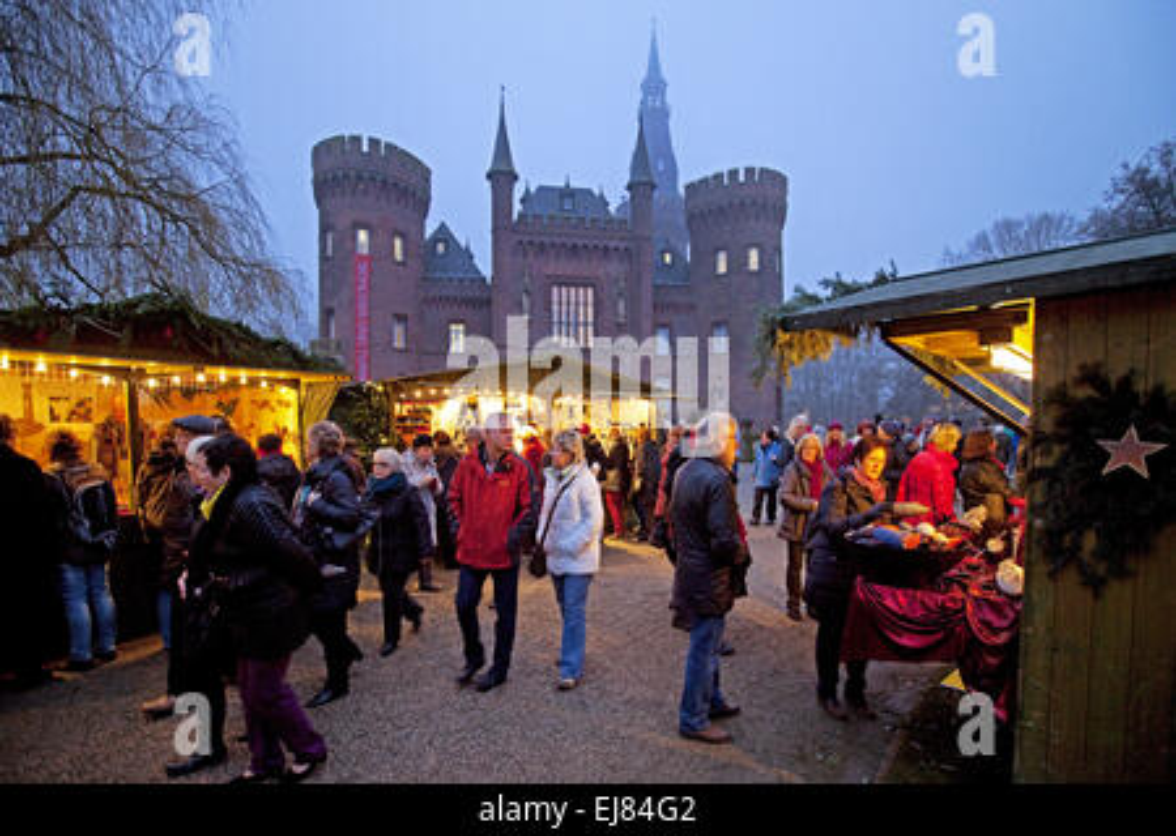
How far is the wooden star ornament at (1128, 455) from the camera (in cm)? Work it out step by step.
Endpoints: (1097, 445), (1168, 445)
True span ≈ 31.2 cm
Apparent span = 1168 - 1097 = 71 px
Focal length ≈ 540 px
Depth = focal length * true span / apparent span = 540 * 31.2 / 71 = 237.3 cm
